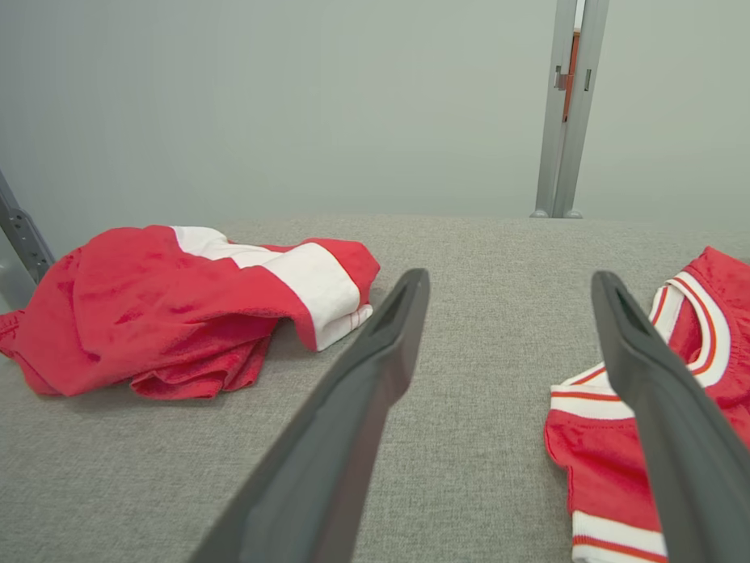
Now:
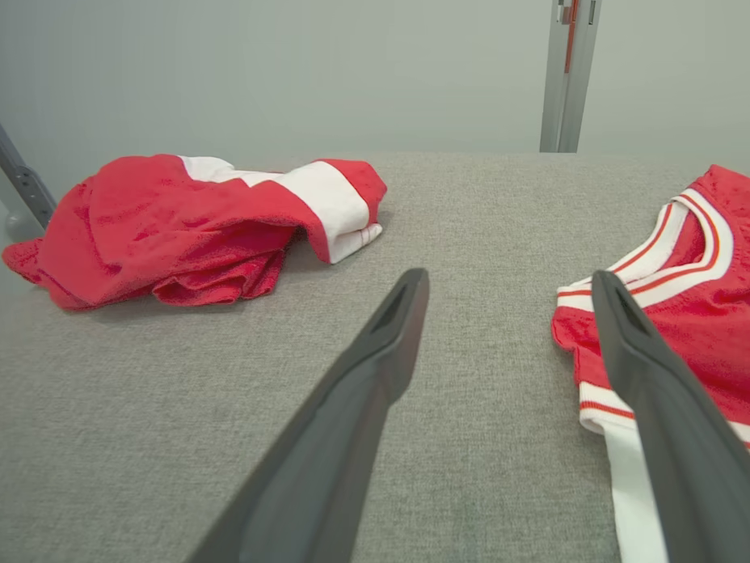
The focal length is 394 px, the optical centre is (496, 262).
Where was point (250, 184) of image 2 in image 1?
[241, 266]
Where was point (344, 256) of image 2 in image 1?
[332, 343]
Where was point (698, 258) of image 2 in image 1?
[695, 353]
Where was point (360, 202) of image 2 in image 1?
[352, 287]
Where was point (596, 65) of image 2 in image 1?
[591, 127]
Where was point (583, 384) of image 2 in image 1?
[577, 513]
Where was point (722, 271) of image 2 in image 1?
[720, 372]
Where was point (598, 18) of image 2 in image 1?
[594, 84]
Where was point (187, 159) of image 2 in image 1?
[180, 229]
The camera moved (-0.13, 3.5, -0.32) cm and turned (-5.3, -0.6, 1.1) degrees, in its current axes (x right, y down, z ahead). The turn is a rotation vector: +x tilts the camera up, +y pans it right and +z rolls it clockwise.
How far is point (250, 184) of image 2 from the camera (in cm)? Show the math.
Match in image 1: (241, 266)
Lens distortion: small
With the camera's turn undone = (241, 266) rotated by (5.3, 0.6, -1.1) degrees = (246, 234)
Disparity in y = 234 - 184 = 50 px
Pixels from centre = 234 - 262 = -28 px
Depth = (focal length · move down - pixels from centre · move ahead) / disparity = (394 · 3.5 - (-28) · (-0.32)) / 50 = (1379 - 8.96) / 50 = 1370.04 / 50 = 27.4 cm
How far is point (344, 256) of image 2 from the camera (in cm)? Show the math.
Match in image 1: (332, 343)
Lens distortion: small
With the camera's turn undone = (332, 343) rotated by (5.3, 0.6, -1.1) degrees = (340, 308)
Disparity in y = 308 - 256 = 52 px
Pixels from centre = 308 - 262 = 46 px
Depth = (focal length · move down - pixels from centre · move ahead) / disparity = (394 · 3.5 - 46 · (-0.32)) / 52 = (1379 - (-14.72)) / 52 = 1393.72 / 52 = 26.8 cm
